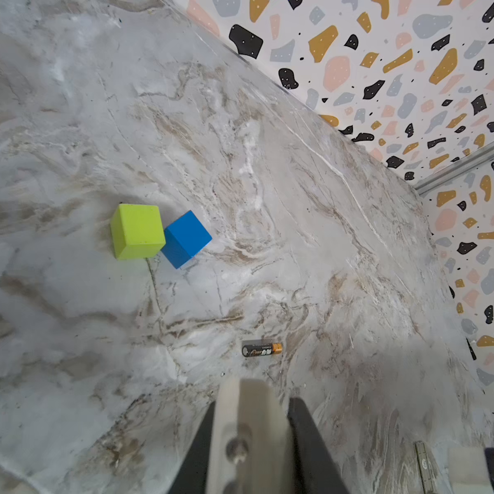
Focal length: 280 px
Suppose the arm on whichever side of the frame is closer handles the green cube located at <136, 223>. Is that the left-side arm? yes
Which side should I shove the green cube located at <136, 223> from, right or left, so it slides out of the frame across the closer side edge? right
